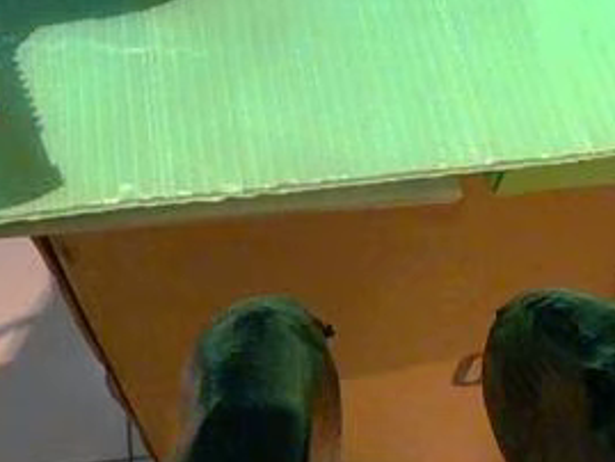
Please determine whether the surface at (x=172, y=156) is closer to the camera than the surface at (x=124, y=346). Yes
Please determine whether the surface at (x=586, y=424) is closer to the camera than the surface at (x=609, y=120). Yes
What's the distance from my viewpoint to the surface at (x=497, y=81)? Roughly 18.7 centimetres
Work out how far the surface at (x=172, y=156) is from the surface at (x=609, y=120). Roughly 8.8 centimetres
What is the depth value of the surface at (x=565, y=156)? Roughly 17.9 centimetres
